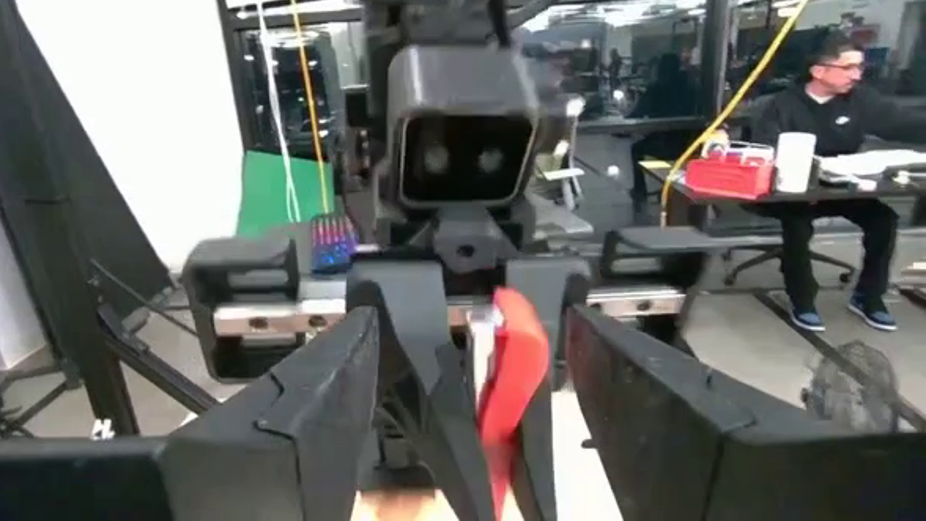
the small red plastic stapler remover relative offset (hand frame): 1.1 centimeters right, then 1.4 centimeters down, then 1.0 centimeters forward
